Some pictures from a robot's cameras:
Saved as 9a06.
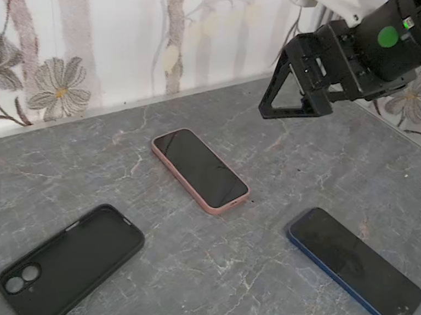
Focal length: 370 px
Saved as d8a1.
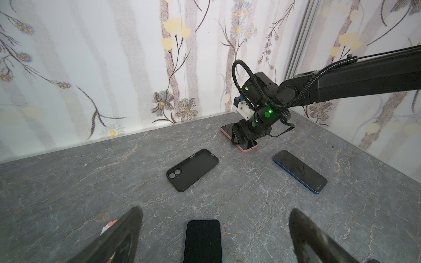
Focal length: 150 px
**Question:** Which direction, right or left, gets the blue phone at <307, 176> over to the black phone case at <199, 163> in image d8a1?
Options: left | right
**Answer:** left

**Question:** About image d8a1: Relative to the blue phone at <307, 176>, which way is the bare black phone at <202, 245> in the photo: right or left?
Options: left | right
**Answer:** left

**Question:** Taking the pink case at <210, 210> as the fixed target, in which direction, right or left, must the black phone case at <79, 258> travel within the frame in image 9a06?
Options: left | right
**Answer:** right

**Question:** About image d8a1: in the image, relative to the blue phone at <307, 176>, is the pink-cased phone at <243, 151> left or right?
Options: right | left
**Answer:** left

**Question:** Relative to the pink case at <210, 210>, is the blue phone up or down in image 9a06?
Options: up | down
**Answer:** down

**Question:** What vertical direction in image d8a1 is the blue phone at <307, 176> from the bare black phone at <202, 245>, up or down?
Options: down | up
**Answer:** up

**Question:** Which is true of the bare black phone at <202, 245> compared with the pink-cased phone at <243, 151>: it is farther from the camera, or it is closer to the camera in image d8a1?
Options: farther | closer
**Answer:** closer

